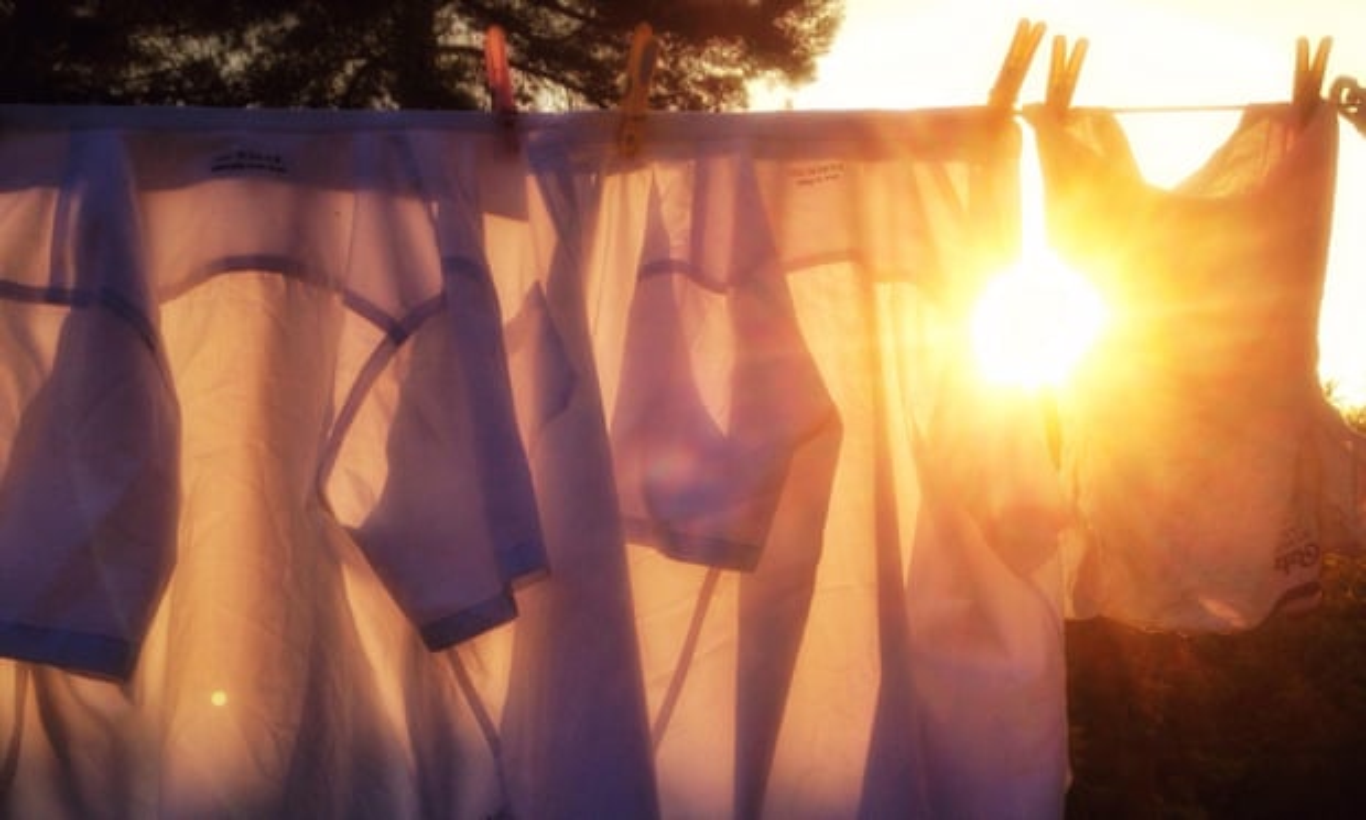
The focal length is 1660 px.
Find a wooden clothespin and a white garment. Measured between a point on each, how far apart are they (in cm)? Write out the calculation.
Wooden clothespin: pixel (637, 89), depth ≈ 92.8 cm
White garment: pixel (1197, 375), depth ≈ 95.5 cm
Difference across the image ≈ 35.8 cm
Depth difference = 95.5 - 92.8 = 2.7 cm
Straight-line distance = sqrt(difference across the image^2 + depth difference^2) = sqrt(35.8^2 + 2.7^2) = 35.9 cm
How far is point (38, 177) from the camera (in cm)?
92.9
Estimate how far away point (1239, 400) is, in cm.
95.1
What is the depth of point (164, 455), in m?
0.870
